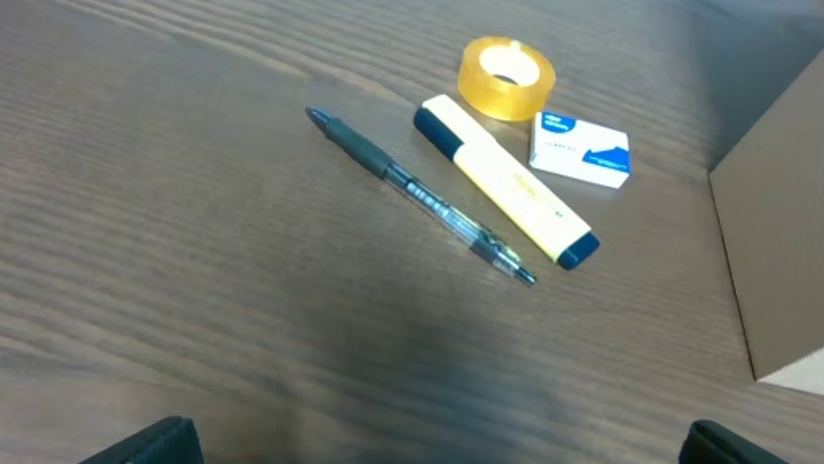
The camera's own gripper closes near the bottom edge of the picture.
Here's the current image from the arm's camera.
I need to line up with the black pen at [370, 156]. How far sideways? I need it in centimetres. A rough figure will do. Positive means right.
-3
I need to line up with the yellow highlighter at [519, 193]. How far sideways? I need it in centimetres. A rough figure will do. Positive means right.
4
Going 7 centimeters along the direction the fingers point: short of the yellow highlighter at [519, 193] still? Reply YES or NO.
YES
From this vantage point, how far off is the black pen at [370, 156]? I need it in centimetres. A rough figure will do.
25
